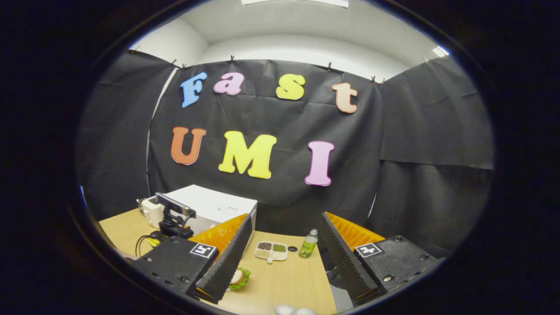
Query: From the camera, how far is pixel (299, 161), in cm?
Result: Its depth is about 87.3 centimetres.
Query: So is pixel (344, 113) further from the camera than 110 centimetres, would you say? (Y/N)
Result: N
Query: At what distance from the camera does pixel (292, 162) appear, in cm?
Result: Around 87.6 centimetres.
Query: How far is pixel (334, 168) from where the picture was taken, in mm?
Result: 862 millimetres or so.
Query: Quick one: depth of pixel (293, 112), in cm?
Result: 88.0 centimetres or so.
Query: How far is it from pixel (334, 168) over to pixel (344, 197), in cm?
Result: Roughly 24.8 centimetres.
